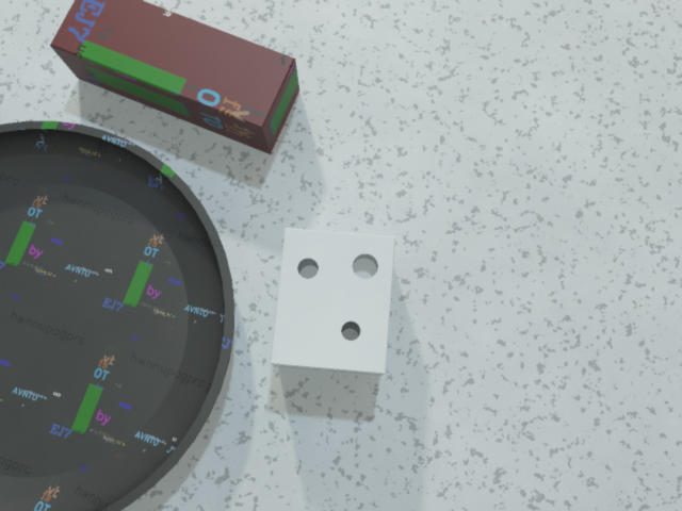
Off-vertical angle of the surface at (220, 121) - 0°
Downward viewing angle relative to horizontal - 78°
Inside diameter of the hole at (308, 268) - 10 mm
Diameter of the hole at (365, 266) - 12 mm
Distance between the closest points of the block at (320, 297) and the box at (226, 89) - 50 mm
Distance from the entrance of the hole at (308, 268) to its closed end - 18 mm
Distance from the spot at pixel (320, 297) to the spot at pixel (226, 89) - 112 mm
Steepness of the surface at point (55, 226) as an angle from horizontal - 0°
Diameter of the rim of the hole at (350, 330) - 9 mm
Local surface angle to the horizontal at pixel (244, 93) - 0°
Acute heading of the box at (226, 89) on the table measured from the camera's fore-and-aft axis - 68°
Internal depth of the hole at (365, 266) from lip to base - 11 mm
